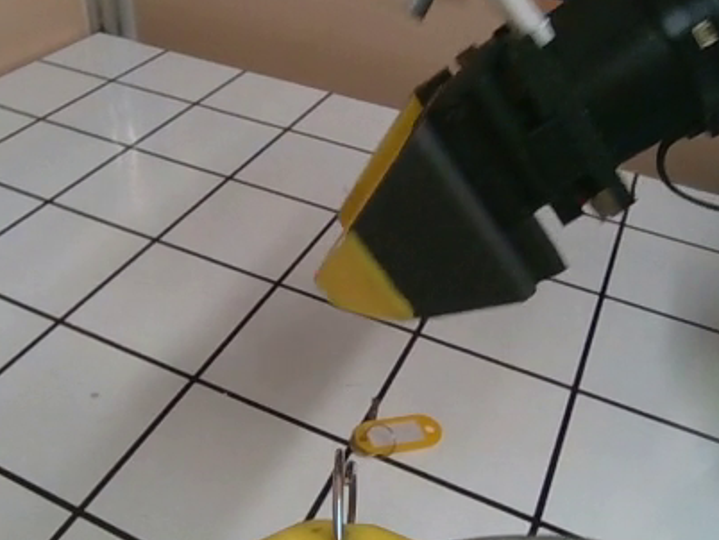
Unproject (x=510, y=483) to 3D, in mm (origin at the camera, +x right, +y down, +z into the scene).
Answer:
(78, 110, 364)

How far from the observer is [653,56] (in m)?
0.214

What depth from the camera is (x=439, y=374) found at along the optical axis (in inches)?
16.61

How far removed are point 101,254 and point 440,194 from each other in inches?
13.70

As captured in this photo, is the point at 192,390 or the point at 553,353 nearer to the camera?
the point at 192,390

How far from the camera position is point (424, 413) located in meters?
0.396

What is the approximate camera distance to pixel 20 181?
21.58 inches

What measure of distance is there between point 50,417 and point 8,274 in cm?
13.5

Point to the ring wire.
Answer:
(344, 489)

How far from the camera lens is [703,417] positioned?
16.27 inches

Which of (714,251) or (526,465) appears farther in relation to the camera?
(714,251)

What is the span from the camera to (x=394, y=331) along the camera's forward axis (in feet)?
1.473

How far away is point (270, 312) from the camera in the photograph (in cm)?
45.3

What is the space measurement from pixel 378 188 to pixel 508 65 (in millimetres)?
52

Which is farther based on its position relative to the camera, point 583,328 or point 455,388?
point 583,328

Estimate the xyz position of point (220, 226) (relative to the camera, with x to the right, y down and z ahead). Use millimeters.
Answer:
(-103, -32, 522)

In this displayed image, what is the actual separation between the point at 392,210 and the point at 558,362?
0.270 metres

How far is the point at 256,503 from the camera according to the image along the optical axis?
0.341m
